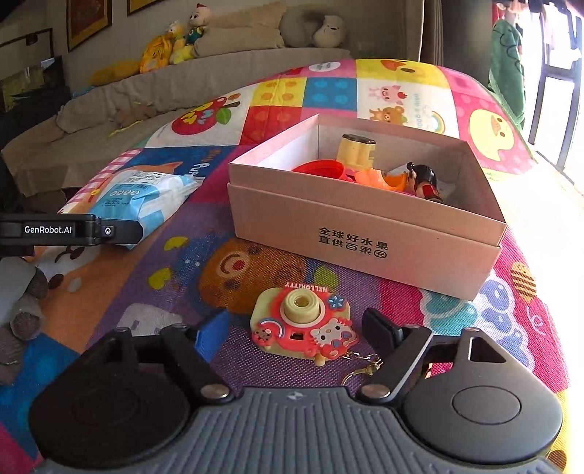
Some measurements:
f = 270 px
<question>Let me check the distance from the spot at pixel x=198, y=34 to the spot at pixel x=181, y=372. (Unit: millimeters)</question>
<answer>1649 millimetres</answer>
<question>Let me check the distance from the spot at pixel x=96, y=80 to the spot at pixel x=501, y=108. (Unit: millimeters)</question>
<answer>2167 millimetres</answer>
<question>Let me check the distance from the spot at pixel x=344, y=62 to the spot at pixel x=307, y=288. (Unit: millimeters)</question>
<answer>578 millimetres</answer>
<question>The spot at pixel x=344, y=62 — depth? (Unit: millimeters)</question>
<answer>502 millimetres</answer>
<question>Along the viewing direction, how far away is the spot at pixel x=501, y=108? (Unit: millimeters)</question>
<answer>408 millimetres</answer>
